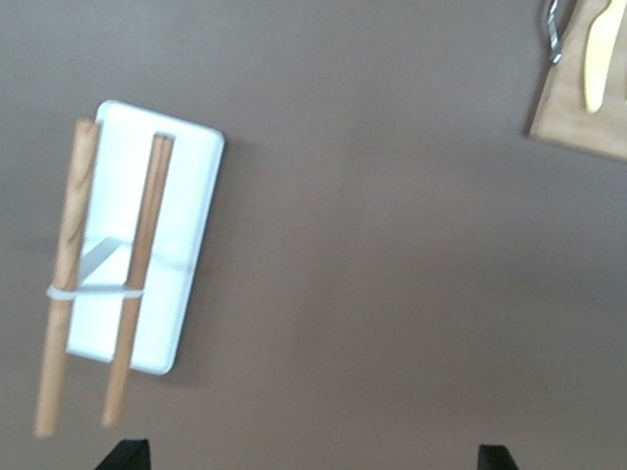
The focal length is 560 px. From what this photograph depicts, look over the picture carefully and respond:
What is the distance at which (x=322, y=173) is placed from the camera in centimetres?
49.6

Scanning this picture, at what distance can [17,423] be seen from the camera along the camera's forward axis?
0.564 m

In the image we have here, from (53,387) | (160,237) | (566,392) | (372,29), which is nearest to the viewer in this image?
(53,387)

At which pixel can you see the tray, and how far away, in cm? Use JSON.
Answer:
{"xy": [180, 203], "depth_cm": 49.9}

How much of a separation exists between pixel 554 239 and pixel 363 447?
0.288 m

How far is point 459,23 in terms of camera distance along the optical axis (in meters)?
0.463

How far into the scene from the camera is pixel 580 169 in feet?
1.615

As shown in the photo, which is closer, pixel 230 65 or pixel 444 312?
pixel 230 65

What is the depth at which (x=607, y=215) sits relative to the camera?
0.503 m

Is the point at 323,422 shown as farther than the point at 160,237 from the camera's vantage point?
Yes

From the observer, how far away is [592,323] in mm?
530

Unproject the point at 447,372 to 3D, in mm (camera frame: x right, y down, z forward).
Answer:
(136, 138, 545)

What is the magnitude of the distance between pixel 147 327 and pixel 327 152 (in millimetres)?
234

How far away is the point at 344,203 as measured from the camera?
1.648 ft

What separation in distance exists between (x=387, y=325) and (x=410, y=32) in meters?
0.265

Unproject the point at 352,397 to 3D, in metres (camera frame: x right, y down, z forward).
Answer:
(0.039, 0.165, 0.553)

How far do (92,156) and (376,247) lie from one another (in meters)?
0.255

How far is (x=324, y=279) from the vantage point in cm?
52.1
